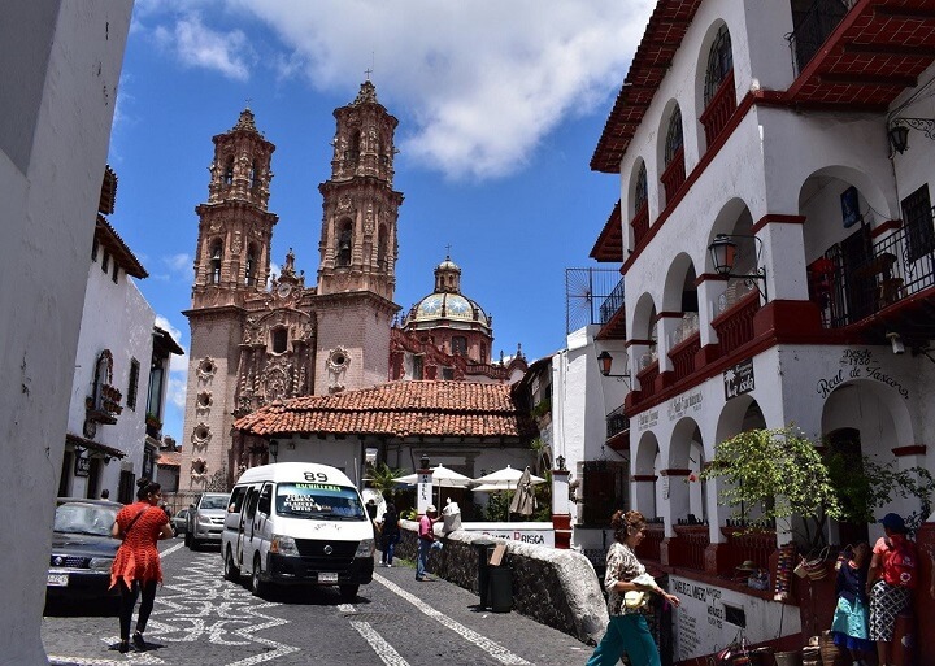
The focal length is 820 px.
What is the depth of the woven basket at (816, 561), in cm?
862.5
